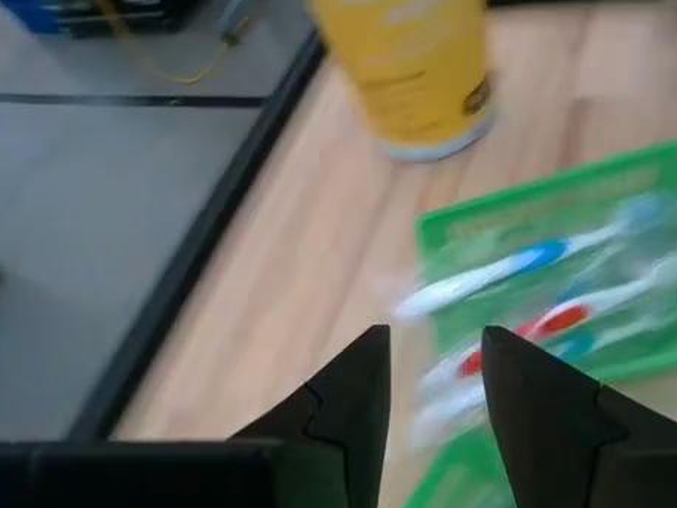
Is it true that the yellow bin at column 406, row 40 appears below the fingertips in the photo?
no
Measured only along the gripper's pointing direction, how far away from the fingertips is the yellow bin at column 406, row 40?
216 mm
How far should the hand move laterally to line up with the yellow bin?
left 4 mm
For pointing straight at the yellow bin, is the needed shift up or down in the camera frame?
up
